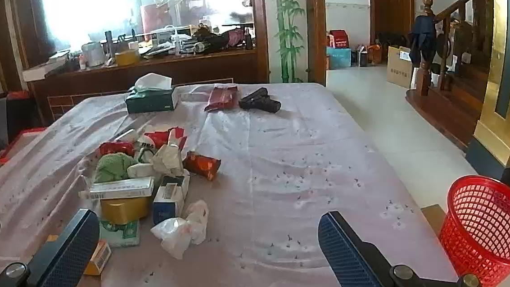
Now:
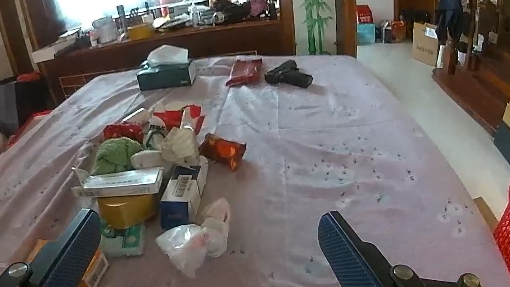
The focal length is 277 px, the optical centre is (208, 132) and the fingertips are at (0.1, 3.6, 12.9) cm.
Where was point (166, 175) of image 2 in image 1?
[157, 182]
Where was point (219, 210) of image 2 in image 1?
[199, 207]
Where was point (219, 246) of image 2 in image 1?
[200, 235]
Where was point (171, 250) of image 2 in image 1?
[164, 234]
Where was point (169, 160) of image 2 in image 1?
[159, 171]
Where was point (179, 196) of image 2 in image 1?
[167, 198]
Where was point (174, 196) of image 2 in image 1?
[164, 198]
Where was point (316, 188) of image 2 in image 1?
[277, 193]
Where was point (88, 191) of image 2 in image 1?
[94, 195]
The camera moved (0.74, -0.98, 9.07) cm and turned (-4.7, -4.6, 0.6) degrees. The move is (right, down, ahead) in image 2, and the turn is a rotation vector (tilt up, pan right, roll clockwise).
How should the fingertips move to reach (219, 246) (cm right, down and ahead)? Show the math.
In image 1: (200, 235)
Lens distortion: small
With the camera's turn undone = (200, 235) rotated by (4.7, 4.6, -0.6) degrees = (223, 210)
Shift in y = 210 - 246 = -36 px
Pixels from centre = 210 - 132 = 78 px
Depth = (focal length * move down - pixels from centre * move ahead) / shift = (277 * (-0.98) - 78 * 9.07) / (-36) = (-271.46 - 707.46) / (-36) = -978.92 / (-36) = 27.2 cm
Right of the camera ≈ 1.2 cm
Down from the camera ≈ 11.8 cm
Offset = (right, down, depth) - fingertips = (1.2, 11.8, 27.2) - (0.1, 3.6, 12.9) = (1.1, 8.2, 14.3) cm
If I closed now, would that point be between the fingertips? no
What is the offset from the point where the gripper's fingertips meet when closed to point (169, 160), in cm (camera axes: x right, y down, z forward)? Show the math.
In image 1: (159, 171)
Lens distortion: small
With the camera's turn undone = (159, 171) rotated by (4.7, 4.6, -0.6) degrees = (182, 148)
Shift in x = 182 - 169 = 13 px
Pixels from centre = 182 - 208 = -26 px
Depth = (focal length * move right - pixels from centre * move ahead) / shift = (277 * 0.74 - (-26) * 9.07) / 13 = (204.98 - (-235.82)) / 13 = 440.8 / 13 = 33.9 cm
Right of the camera = (x - centre x) * depth / focal length = (169 - 208) * 33.9 / 277 = -4.8 cm
Down from the camera = (y - centre y) * depth / focal length = (160 - 132) * 33.9 / 277 = 3.4 cm
Offset = (right, down, depth) - fingertips = (-4.8, 3.4, 33.9) - (0.1, 3.6, 12.9) = (-4.9, -0.2, 21.0) cm
If I closed now, would that point be between the fingertips? no
